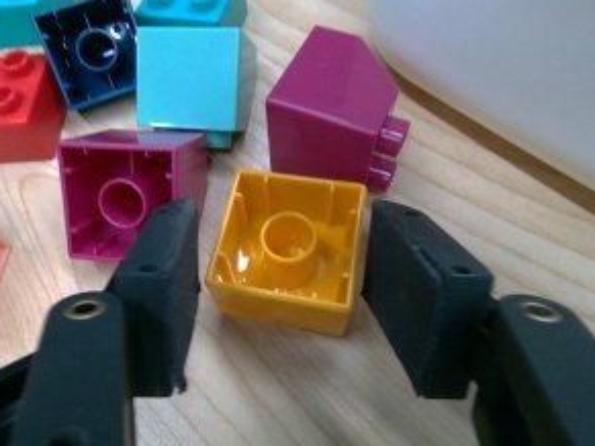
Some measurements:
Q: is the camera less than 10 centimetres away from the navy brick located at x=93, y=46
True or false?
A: False.
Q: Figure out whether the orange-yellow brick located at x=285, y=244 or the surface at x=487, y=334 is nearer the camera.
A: The surface at x=487, y=334.
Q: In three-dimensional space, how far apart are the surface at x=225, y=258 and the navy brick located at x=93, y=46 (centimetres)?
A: 10.2 centimetres.
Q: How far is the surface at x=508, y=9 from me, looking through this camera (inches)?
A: 4.1 inches.
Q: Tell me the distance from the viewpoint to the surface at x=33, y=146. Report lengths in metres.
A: 0.135 metres.
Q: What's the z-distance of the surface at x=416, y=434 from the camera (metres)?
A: 0.102 metres.
